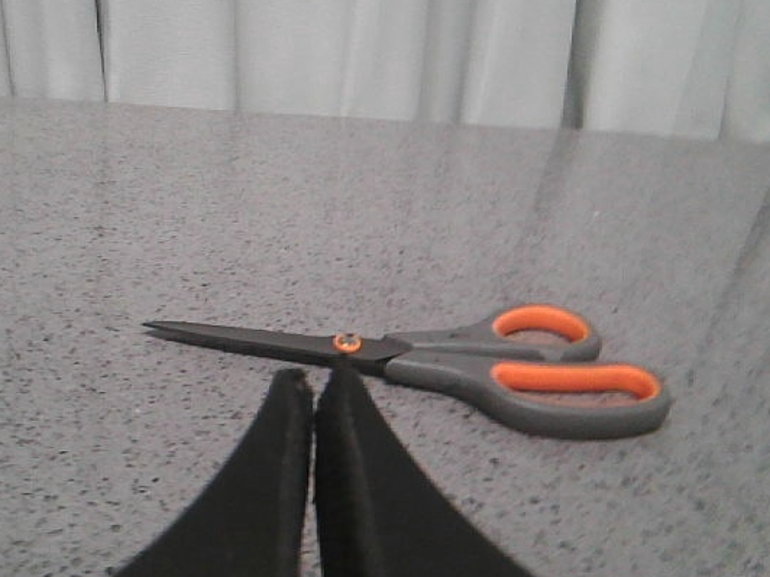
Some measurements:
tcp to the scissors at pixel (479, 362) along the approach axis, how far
5.3 in
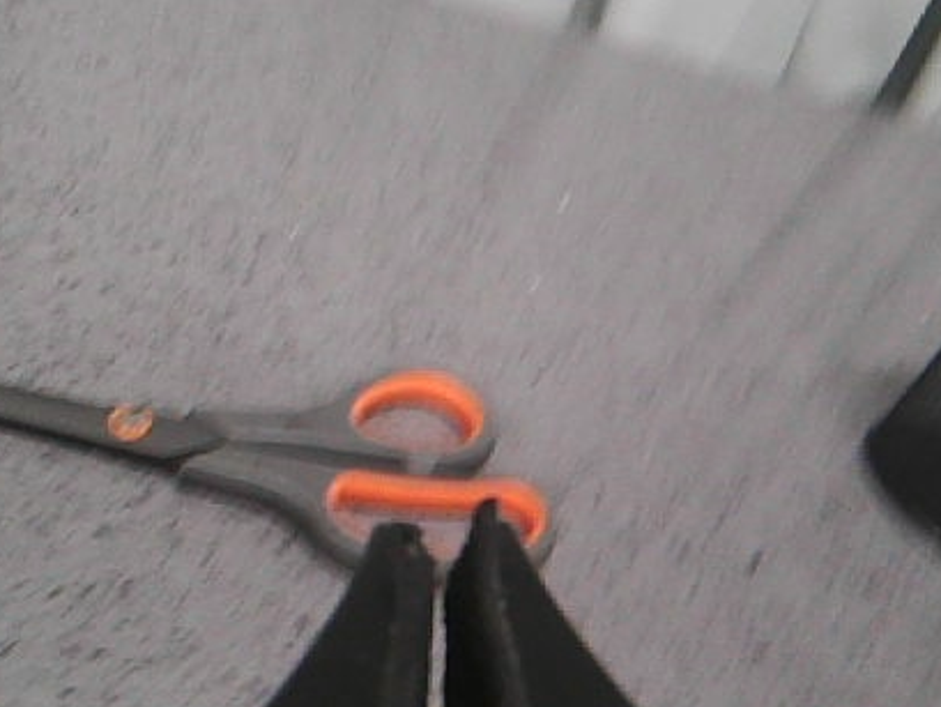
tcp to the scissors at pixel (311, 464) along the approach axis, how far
6.7 in
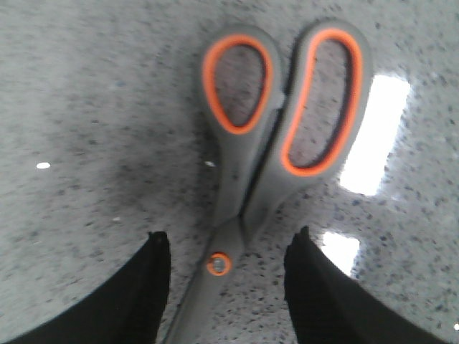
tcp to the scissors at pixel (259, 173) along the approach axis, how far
2.0 in
